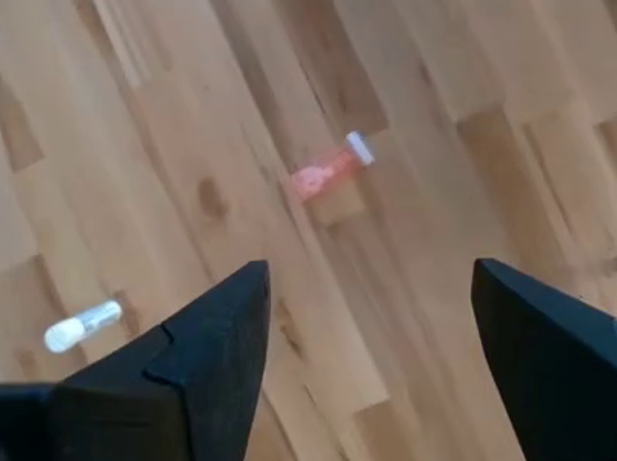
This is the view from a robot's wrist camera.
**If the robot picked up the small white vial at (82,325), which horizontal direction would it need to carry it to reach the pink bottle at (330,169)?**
right

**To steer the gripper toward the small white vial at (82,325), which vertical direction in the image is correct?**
down

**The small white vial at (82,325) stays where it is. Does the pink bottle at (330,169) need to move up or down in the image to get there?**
down

